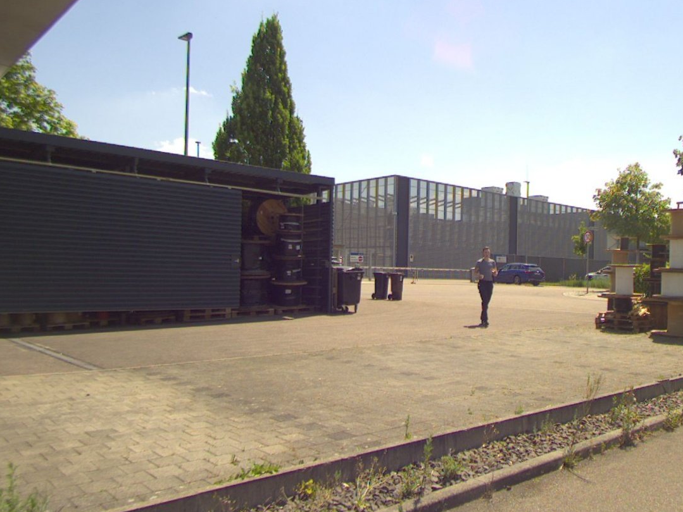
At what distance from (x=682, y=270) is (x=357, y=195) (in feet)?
159

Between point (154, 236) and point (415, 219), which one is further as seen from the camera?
point (415, 219)

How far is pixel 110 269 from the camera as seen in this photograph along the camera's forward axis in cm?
1342

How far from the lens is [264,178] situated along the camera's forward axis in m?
16.8

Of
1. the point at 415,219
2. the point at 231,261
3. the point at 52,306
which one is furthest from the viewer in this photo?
the point at 415,219

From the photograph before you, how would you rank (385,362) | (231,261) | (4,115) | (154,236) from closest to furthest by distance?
(385,362), (154,236), (231,261), (4,115)

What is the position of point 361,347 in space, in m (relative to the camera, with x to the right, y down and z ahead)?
(0.34, 1.41, 10.05)

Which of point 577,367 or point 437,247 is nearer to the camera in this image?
point 577,367

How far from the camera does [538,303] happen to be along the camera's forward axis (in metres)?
21.1

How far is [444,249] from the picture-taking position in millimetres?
60194

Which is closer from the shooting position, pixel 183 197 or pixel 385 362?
pixel 385 362

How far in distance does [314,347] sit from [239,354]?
1245 millimetres

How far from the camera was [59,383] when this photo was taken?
22.7ft

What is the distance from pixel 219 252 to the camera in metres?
14.9

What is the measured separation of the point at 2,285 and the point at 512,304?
14451mm

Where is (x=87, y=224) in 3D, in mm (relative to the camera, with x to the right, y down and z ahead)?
(-5068, -598, 13173)

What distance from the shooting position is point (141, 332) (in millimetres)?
12368

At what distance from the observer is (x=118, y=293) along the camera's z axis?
44.5 feet

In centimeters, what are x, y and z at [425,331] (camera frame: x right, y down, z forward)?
(172, 146, 1256)

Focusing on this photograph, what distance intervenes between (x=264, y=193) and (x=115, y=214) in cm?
624

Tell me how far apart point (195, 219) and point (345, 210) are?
4757 cm

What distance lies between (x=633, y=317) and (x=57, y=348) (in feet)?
37.3

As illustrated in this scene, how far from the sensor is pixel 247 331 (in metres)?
12.4
